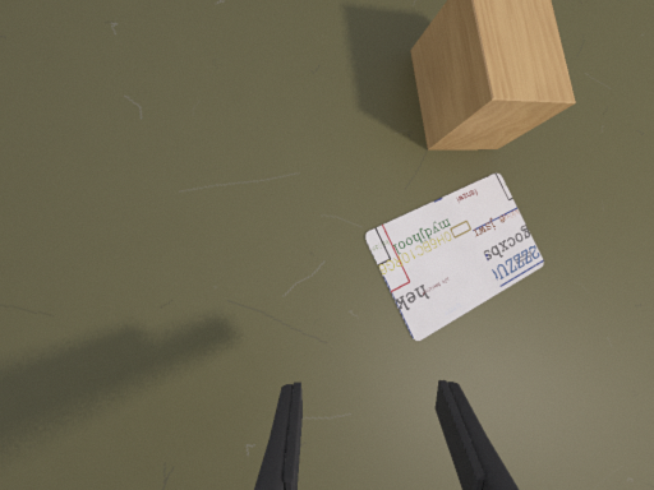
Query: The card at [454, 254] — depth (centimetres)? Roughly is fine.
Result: 18 centimetres.
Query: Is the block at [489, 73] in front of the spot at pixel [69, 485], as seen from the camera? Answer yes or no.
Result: No.
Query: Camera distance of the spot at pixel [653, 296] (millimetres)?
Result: 213 millimetres.
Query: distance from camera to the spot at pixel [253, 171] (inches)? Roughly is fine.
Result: 6 inches.
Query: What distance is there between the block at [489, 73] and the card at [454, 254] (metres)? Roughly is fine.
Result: 0.08 metres.
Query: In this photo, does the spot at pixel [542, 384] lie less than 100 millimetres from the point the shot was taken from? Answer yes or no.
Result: No.
